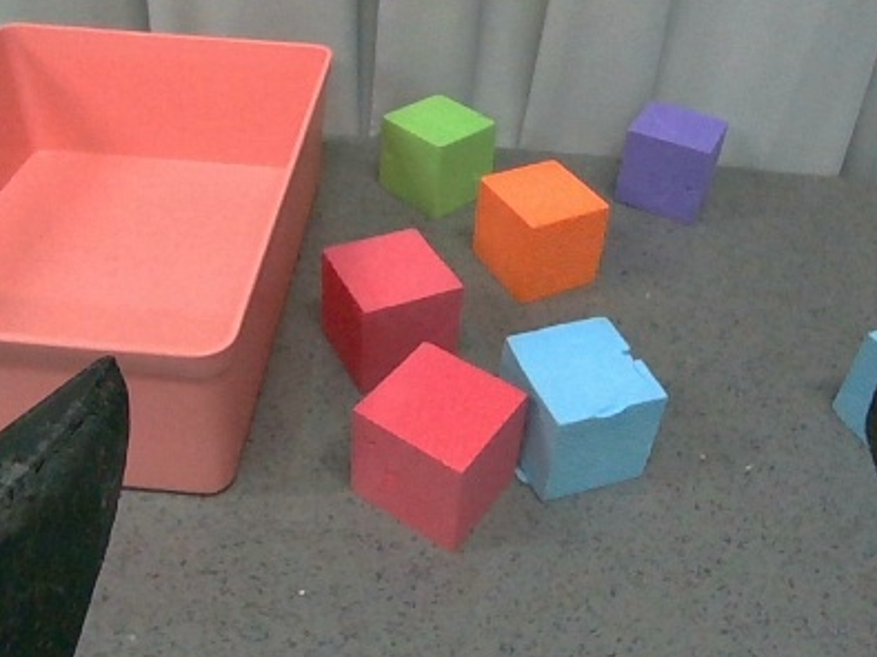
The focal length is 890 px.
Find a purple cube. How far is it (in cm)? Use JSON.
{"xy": [673, 140], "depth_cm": 62.9}
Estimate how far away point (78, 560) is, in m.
0.087
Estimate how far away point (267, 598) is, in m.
0.382
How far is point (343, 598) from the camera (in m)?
0.384
